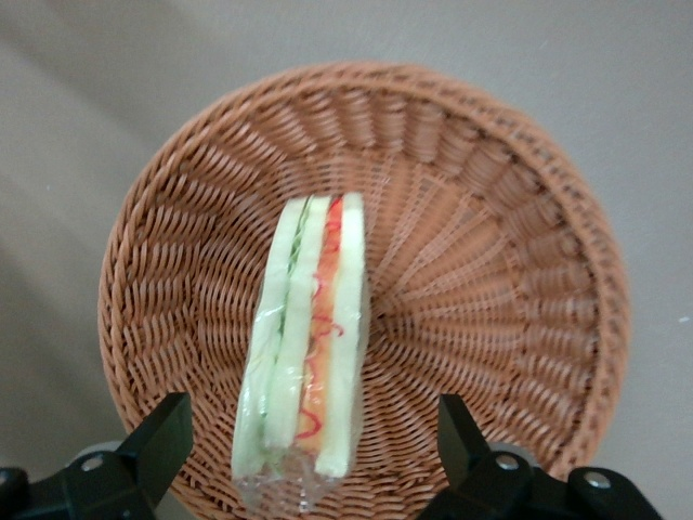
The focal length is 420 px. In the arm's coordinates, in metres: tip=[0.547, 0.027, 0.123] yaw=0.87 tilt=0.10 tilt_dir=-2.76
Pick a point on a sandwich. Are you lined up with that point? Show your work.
Sandwich: pixel (309, 337)
Spot straight below the gripper: (323, 386)
Offset right in the image ~ -0.008 m
Offset up in the image ~ 0.017 m
Image right, in the arm's axes = (cos(yaw), sin(yaw)) = (cos(0.87), sin(0.87)) = (0.645, 0.764)
Image up, in the arm's axes = (-sin(yaw), cos(yaw)) = (-0.764, 0.645)
Move = offset right * image right + offset up * image up = -0.008 * (0.645, 0.764) + 0.017 * (-0.764, 0.645) = (-0.018, 0.005) m
Target = tip + move = (0.547, 0.027) + (-0.018, 0.005) = (0.529, 0.032) m
Distance to move = sqrt((-0.018)**2 + 0.005**2) = 0.019 m
Lined up (within 0.02 m)? 0.019 < 0.02, so yes
